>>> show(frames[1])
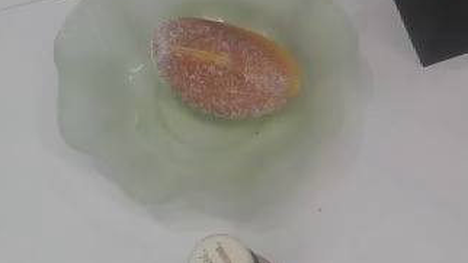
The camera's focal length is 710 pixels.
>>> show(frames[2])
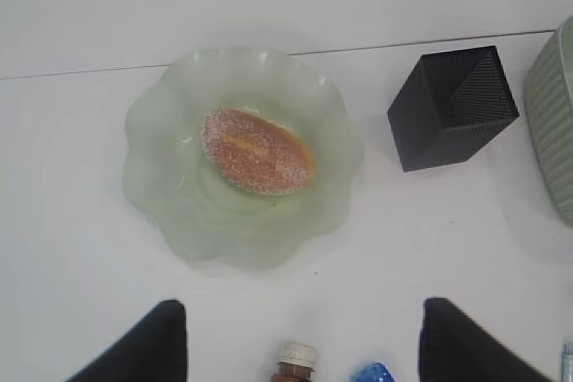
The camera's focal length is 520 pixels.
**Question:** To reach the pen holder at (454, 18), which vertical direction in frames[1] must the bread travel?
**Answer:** up

